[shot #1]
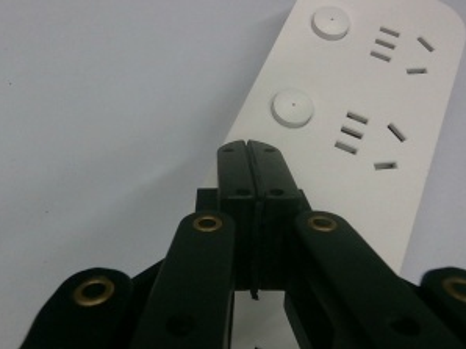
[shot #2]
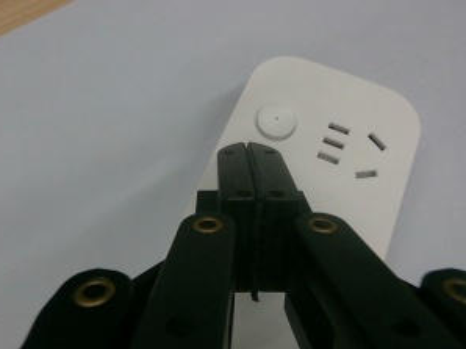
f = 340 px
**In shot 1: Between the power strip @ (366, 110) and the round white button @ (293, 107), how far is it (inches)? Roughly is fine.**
1 in

